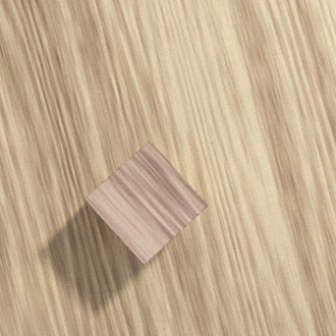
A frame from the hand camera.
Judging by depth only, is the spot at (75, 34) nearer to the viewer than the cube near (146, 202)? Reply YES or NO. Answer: NO
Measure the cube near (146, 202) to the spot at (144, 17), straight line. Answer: 123 millimeters
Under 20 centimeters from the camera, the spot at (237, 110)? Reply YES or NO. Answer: NO
